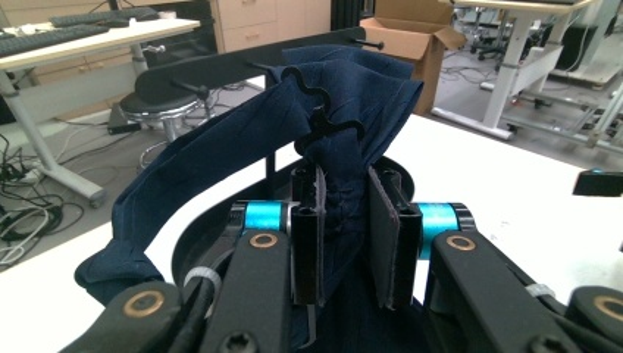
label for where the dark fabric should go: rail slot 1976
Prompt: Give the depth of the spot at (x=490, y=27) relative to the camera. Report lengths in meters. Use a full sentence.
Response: In this image, the depth of the spot at (x=490, y=27) is roughly 3.74 m.

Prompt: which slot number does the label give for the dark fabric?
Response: the label says rail slot 1976.

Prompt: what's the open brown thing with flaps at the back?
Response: a cardboard box

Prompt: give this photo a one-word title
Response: gripping

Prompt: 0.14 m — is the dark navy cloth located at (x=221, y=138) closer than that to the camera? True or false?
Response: True

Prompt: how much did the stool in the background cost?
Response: can't tell from the photo

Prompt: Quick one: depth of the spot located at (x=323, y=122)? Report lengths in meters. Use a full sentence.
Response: From where the picture was taken, the spot located at (x=323, y=122) is about 0.09 m away.

